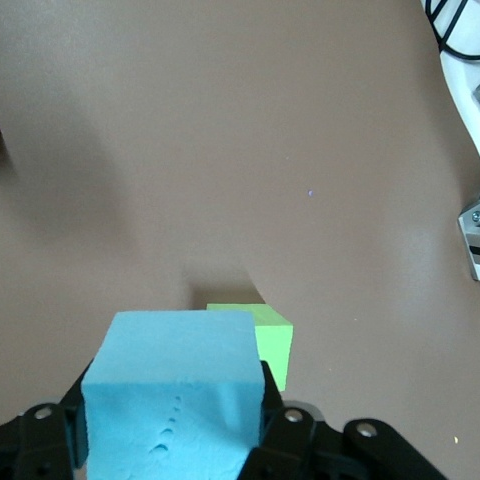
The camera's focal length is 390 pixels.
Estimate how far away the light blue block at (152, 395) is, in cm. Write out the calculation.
True size: about 5.6 cm
Edge pixels: (84, 395), (262, 395)
Size in the image = 262 - 84 = 178 px
Distance from the camera = focal length * true size / size in the image = 390 * 5.6 / 178 = 12.3 cm
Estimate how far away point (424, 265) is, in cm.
41.0
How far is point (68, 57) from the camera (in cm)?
31.0
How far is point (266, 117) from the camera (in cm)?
35.1
